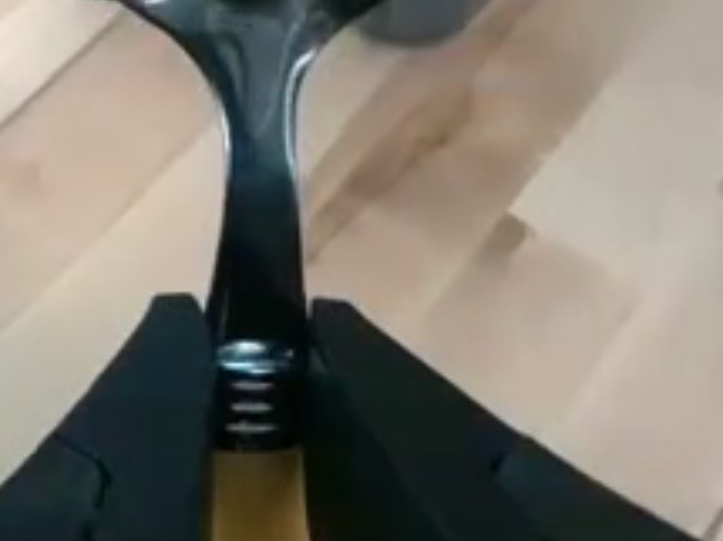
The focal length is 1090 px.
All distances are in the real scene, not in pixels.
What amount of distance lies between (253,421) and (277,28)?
0.119ft

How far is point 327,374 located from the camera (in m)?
0.09

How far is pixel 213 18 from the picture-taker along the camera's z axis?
0.326 feet

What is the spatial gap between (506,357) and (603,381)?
2.5cm

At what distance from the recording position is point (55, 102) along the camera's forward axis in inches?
13.33

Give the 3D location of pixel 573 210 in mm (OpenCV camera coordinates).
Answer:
(60, -19, 337)

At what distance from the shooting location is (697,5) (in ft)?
1.27

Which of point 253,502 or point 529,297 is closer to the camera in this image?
point 253,502

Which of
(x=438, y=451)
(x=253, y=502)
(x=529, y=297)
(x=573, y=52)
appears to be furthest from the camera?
(x=573, y=52)

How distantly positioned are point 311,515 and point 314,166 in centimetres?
24.1

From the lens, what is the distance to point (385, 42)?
365 millimetres

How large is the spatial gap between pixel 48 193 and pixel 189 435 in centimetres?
26.0

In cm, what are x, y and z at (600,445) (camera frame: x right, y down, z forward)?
(5.8, 4.4, 29.9)

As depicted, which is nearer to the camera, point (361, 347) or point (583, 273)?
point (361, 347)

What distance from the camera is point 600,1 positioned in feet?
1.26

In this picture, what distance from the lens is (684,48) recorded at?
0.38 metres

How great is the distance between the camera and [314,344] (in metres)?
0.10
